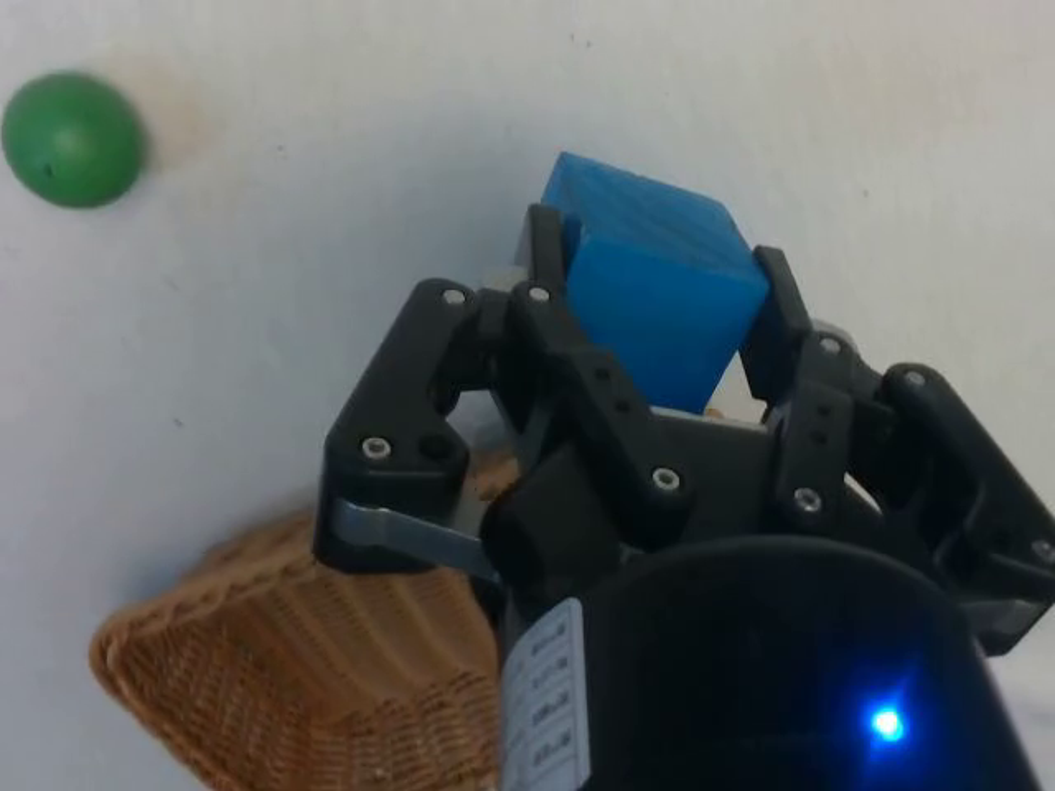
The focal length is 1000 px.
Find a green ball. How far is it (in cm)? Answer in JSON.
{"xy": [75, 147], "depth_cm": 31.8}
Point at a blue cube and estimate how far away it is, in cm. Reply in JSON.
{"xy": [668, 287], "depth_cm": 20.4}
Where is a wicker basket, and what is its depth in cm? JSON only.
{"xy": [284, 674], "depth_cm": 51.9}
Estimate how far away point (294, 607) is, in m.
0.49
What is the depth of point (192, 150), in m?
0.36
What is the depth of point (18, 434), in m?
0.43
